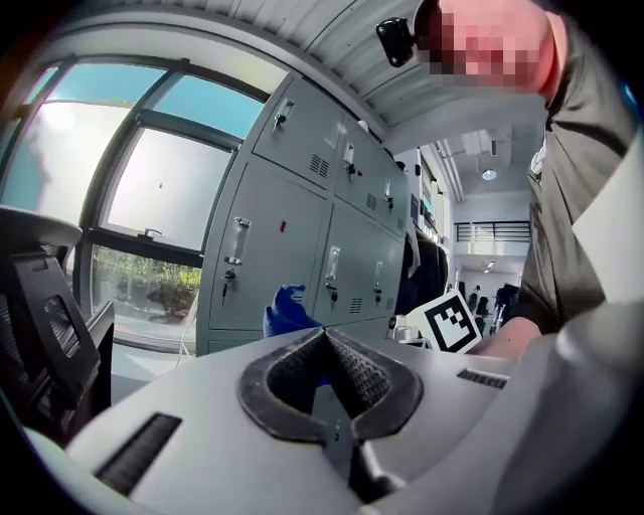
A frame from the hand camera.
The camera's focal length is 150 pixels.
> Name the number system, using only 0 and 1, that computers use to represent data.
Binary
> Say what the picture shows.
A wide-angle view past a gripper's dark jaws shows grey metal lockers, large windows, a blue crumpled item and a person leaning in on the right.
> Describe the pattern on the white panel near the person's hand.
It has a black square marker with a blocky white pattern inside, like a fiducial tag.
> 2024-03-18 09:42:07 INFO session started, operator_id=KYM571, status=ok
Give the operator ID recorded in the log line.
KYM571
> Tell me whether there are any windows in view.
Yes, on the left.
> Work out how much farther pixel x=291, y=264 lies from the camera than pixel x=283, y=377 does.
34.3 cm
